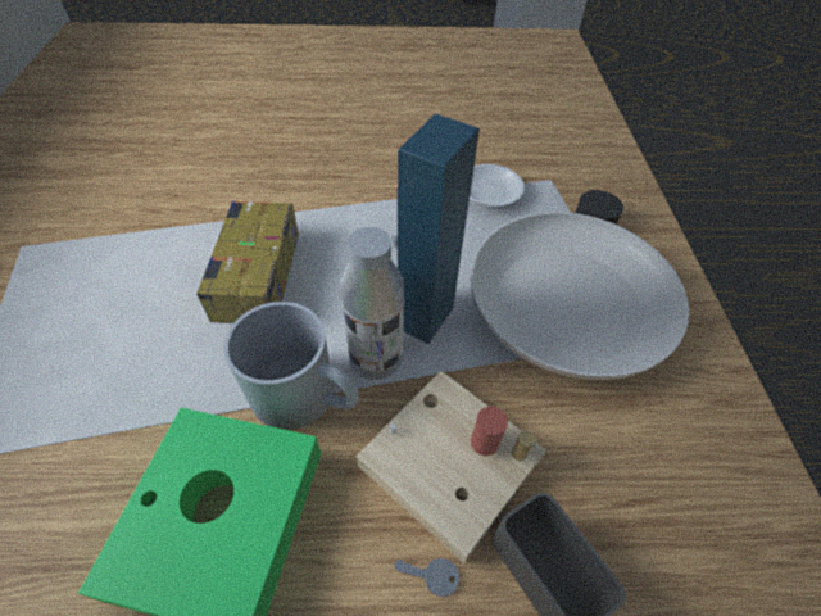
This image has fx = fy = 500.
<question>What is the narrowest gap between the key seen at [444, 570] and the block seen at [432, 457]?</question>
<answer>0.2 in</answer>
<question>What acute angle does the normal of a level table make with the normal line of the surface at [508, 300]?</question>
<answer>0°</answer>
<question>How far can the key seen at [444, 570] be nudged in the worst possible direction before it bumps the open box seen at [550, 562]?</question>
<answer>1.2 in</answer>
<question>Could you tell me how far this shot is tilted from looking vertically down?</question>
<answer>38°</answer>
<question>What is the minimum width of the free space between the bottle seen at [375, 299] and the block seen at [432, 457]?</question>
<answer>1.4 in</answer>
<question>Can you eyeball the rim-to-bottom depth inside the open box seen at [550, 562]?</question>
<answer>1.5 in</answer>
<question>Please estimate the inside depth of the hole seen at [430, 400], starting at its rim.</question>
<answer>0.6 in</answer>
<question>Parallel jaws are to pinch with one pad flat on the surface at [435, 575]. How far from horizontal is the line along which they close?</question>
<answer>90°</answer>
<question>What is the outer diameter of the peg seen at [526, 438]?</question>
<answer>0.5 in</answer>
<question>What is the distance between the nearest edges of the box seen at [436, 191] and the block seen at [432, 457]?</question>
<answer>1.6 in</answer>
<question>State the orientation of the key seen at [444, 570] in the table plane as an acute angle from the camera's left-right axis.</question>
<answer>5°</answer>
